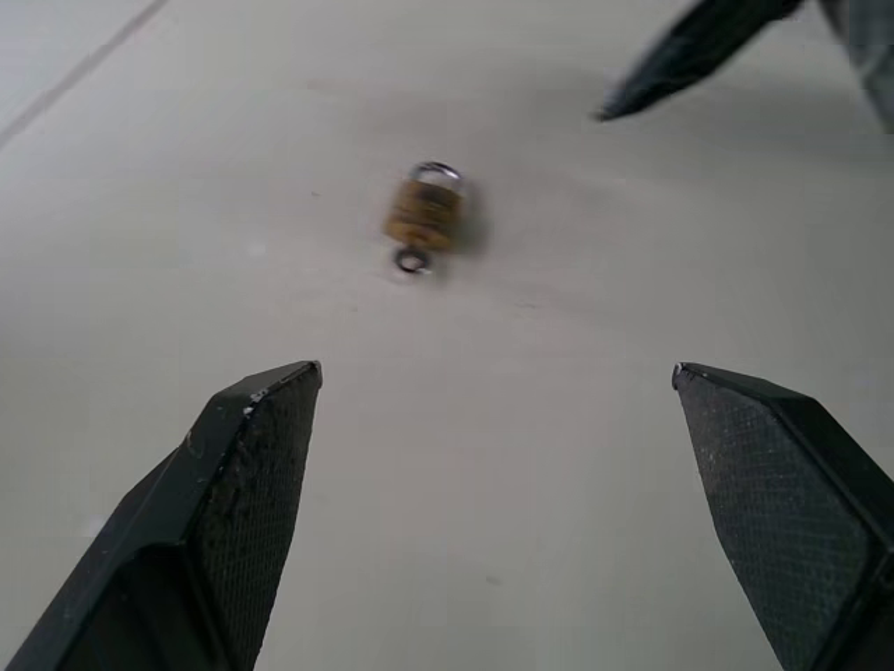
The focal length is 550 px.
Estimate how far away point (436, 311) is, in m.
0.181
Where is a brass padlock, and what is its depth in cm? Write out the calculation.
Pixel: (426, 210)
Opposite edges: (394, 205), (457, 231)
Size in pixels = sqrt((457 - 394)^2 + (231 - 205)^2) = 68 px
Real size: about 2.5 cm
Depth = focal length * real size / size in pixels = 550 * 2.5 / 68 = 20.2 cm
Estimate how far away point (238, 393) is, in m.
0.076
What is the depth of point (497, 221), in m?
0.205
